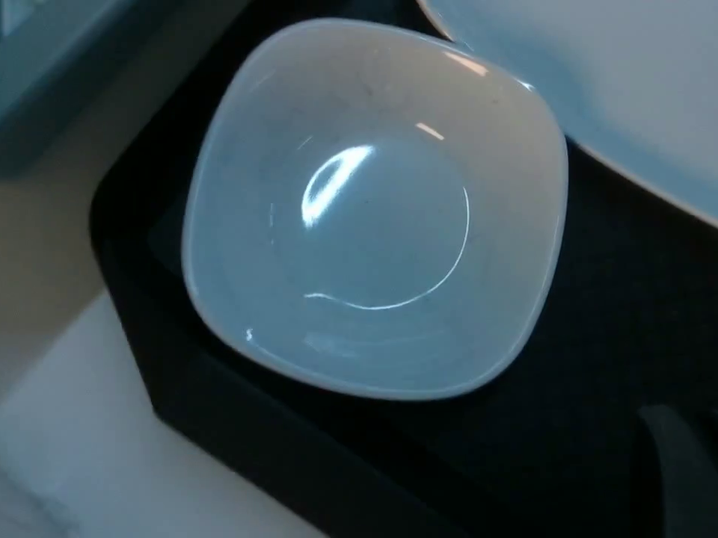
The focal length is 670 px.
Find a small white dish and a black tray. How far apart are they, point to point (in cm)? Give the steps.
Small white dish: at (373, 230), depth ≈ 25.5 cm
Black tray: at (692, 323), depth ≈ 26.4 cm
Difference across the image ≈ 12.9 cm
Depth difference = 26.4 − 25.5 = 0.9 cm
Straight-line distance = √(difference across the image² + depth difference²) = √(12.9² + 0.9²) = 12.9 cm
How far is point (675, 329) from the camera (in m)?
0.264
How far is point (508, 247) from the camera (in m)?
0.249
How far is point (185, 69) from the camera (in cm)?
25.3
